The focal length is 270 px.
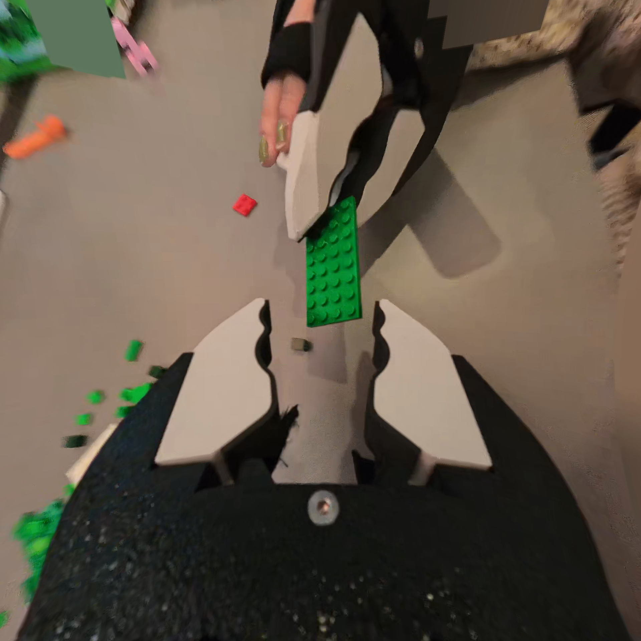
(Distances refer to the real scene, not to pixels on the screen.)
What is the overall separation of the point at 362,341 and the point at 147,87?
36.4 centimetres

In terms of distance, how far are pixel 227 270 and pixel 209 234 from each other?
0.133ft

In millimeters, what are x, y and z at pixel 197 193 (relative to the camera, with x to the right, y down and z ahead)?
(-113, -117, 247)

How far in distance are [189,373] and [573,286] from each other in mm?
223

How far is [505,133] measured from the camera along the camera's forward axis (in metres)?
0.206

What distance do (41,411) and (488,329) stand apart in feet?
1.147

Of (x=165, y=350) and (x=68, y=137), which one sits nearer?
(x=165, y=350)

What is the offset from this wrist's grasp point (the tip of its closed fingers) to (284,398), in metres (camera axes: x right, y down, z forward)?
(-0.025, 0.064, 0.044)

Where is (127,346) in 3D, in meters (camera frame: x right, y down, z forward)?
(-0.160, 0.021, 0.222)

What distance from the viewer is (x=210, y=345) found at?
0.312 ft

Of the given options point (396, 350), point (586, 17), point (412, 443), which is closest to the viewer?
point (412, 443)

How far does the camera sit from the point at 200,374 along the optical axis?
83mm

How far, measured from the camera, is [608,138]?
0.437 meters

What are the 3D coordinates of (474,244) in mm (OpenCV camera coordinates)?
(109, -54, 190)

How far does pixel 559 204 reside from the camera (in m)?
0.185

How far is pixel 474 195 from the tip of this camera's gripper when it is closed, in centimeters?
15.1

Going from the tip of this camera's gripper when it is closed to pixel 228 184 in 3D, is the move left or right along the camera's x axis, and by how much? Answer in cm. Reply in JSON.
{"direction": "left", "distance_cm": 8.4}

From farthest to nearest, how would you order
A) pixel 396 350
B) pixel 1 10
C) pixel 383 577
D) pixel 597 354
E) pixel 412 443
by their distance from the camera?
1. pixel 1 10
2. pixel 597 354
3. pixel 396 350
4. pixel 412 443
5. pixel 383 577

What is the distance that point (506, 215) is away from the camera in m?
0.191

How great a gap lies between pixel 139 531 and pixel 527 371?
0.645 ft

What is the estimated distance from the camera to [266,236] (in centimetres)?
22.3

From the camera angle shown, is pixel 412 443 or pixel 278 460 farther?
pixel 278 460

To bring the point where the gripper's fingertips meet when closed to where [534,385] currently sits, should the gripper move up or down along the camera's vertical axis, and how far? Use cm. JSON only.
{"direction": "down", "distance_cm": 4.8}

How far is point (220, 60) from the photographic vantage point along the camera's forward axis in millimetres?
285

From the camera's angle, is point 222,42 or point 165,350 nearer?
point 165,350

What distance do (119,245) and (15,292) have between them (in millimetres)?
116

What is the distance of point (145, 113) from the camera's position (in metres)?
0.286
